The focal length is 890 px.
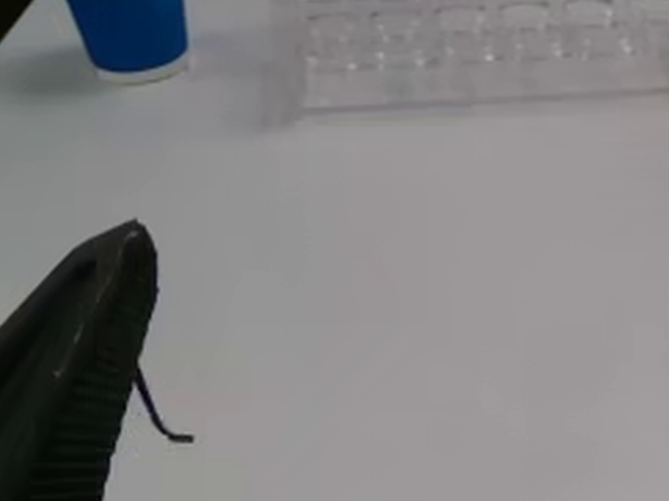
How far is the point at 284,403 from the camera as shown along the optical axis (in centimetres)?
32.9

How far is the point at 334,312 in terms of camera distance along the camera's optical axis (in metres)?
0.364

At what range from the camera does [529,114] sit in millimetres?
471

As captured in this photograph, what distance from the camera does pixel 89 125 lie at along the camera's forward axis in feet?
1.654

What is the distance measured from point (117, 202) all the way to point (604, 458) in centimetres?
26.2

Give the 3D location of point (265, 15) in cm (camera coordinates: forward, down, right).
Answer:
(60.5, -15.6, -4.4)

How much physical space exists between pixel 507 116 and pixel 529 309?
0.500ft

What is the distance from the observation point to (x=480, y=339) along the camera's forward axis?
344 millimetres

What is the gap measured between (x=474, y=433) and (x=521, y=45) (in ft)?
0.788

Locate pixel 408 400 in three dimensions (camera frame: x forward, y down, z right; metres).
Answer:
(0.323, 0.055, 0.028)

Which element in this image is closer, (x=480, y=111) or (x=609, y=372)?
(x=609, y=372)

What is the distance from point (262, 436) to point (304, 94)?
0.231 meters

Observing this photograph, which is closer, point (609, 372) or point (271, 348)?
point (609, 372)

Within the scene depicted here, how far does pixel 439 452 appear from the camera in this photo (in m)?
0.303

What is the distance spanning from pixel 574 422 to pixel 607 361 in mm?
34

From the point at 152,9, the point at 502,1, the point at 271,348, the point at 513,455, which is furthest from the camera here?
the point at 152,9

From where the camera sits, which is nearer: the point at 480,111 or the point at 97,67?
the point at 480,111

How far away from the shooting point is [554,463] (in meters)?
0.294

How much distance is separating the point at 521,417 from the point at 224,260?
0.154m

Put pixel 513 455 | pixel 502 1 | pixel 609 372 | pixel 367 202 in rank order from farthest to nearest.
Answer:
pixel 502 1, pixel 367 202, pixel 609 372, pixel 513 455

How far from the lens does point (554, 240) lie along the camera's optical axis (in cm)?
38.6

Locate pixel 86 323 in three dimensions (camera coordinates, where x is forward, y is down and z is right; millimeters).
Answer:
(97, 8, -26)

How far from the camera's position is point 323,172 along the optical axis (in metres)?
0.447
